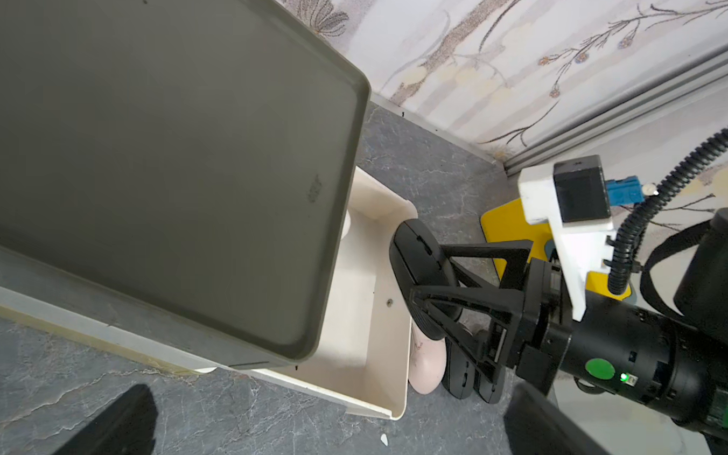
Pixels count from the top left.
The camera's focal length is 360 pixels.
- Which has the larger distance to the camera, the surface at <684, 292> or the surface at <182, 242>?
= surface at <684, 292>
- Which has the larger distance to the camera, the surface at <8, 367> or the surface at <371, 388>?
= surface at <371, 388>
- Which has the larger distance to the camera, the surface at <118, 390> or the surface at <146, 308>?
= surface at <118, 390>
